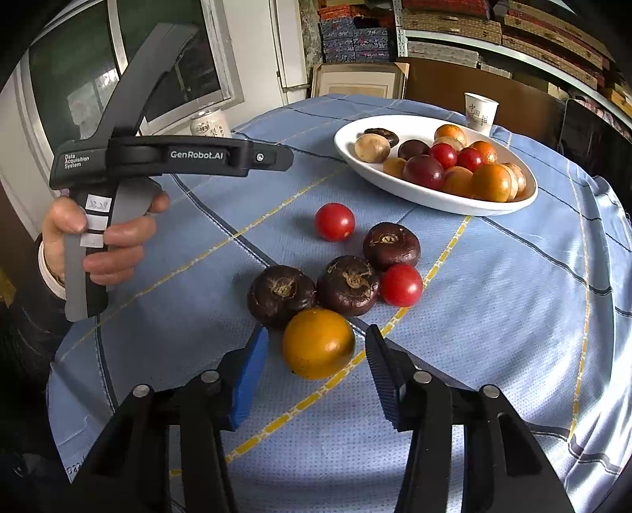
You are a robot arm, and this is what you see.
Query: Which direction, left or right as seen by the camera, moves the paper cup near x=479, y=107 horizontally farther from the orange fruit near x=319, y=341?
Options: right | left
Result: right
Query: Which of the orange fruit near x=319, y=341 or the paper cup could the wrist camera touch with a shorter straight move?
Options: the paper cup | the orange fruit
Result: the orange fruit
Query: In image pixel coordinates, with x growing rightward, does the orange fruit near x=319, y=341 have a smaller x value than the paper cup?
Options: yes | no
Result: yes
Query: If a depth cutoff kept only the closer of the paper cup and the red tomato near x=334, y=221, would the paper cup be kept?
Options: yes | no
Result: no
